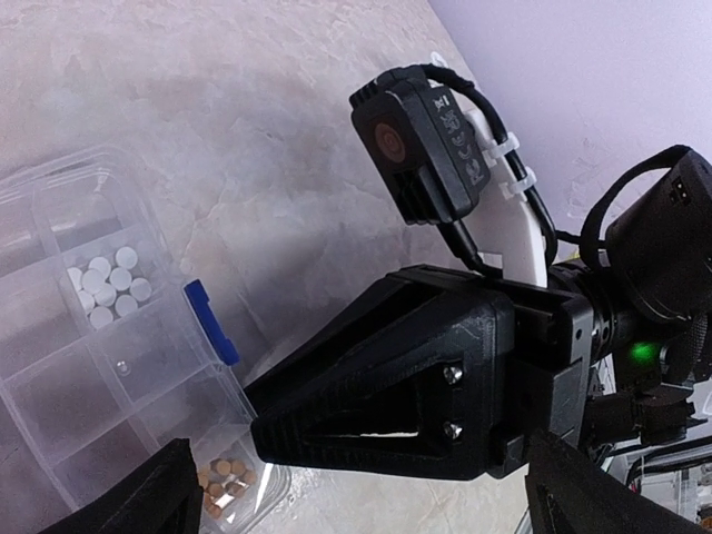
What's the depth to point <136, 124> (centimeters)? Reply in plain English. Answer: Roughly 14.0 centimeters.
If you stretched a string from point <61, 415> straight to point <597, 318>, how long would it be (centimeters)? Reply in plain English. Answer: Estimated: 20.3 centimeters.
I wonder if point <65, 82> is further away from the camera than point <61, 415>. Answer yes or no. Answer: yes
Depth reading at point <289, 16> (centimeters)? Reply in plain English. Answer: I'd estimate 24.6 centimeters.
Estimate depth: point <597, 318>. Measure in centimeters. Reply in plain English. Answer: 14.5 centimeters from the camera.
